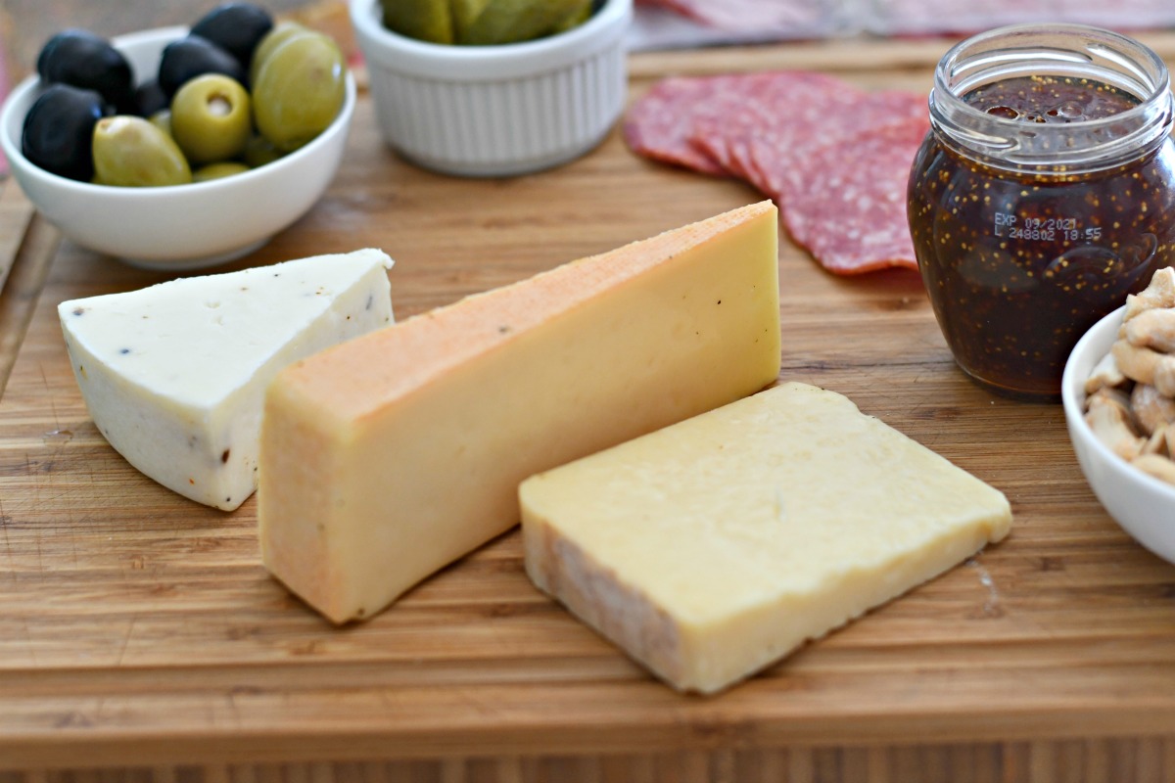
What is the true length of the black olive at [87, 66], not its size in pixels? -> 1.1 inches
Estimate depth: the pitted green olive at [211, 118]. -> 20.4 inches
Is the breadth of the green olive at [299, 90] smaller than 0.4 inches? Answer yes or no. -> No
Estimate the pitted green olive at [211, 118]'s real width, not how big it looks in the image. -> 0.9 inches
